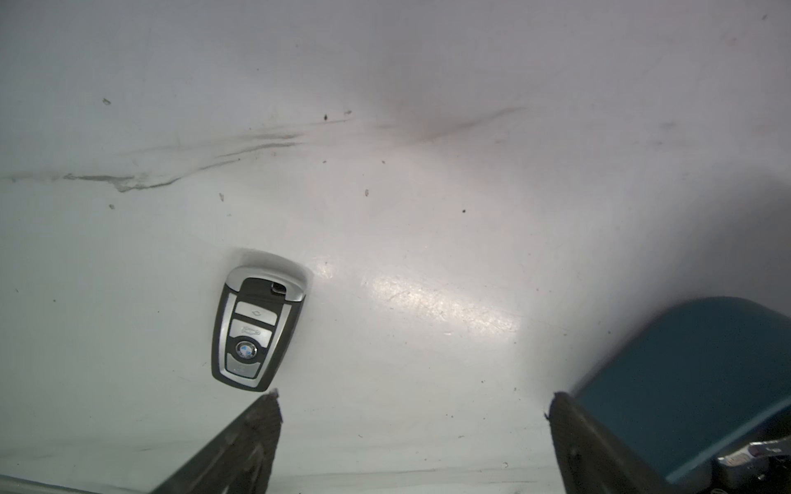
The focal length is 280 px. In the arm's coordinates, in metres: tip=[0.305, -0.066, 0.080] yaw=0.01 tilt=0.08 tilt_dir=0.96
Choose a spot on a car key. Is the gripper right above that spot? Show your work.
Car key: pixel (262, 299)
Spot straight below the gripper: (398, 290)
Offset right in the picture ≈ -0.072 m
Offset up in the picture ≈ 0.005 m (measured in the arm's xy plane; from this camera angle, the point appears below the landing spot)
Picture right, in the arm's axes = (cos(yaw), sin(yaw)) = (cos(0.01), sin(0.01)) = (1.000, 0.010)
Picture up, in the arm's axes = (-sin(yaw), cos(yaw)) = (-0.010, 1.000)
Move = offset right × picture right + offset up × picture up = -0.072 × (1.000, 0.010) + 0.005 × (-0.010, 1.000) = (-0.072, 0.004) m
Target = tip + move = (0.305, -0.066) + (-0.072, 0.004) = (0.233, -0.062) m
Length of the move = √((-0.072)² + 0.004²) = 0.072 m
Lined up (within 0.02 m)? 0.072 ≥ 0.02, so no
